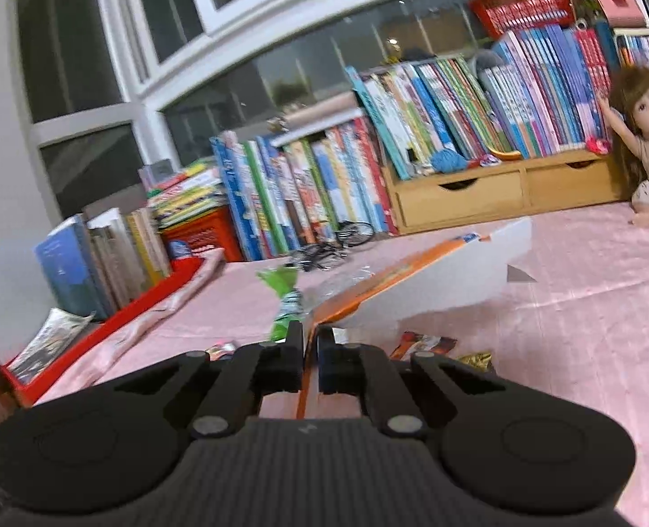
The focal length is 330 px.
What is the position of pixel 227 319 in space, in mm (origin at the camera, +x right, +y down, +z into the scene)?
(-151, 88, 501)

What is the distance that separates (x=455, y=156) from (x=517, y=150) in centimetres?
12.0

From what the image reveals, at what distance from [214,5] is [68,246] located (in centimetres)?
72.3

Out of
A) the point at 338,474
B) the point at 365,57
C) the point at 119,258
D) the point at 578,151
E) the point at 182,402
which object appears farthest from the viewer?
the point at 365,57

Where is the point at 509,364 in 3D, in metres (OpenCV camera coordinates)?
(0.157, 0.087, 0.243)

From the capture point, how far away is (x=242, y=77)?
2.901 feet

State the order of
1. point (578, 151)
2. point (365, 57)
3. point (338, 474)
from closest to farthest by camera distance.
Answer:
point (338, 474), point (578, 151), point (365, 57)

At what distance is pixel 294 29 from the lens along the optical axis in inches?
26.72

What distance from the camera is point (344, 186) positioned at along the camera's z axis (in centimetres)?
67.0

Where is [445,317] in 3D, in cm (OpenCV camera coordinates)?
(12.9, 5.7, 33.4)

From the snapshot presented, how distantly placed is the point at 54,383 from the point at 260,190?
566mm

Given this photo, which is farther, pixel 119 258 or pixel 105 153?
pixel 105 153

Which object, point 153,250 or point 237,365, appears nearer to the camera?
point 237,365

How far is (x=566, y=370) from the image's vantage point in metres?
0.208

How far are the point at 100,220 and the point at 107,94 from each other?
0.525 meters

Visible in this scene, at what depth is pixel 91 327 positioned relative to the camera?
0.530m

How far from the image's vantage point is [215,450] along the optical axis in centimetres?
4.9

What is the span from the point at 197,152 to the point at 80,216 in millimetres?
588

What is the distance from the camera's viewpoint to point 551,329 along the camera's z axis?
0.838 ft

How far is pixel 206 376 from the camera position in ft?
0.265

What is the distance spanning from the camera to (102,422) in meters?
0.049

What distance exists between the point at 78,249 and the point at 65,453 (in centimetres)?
66.8

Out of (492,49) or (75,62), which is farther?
(75,62)
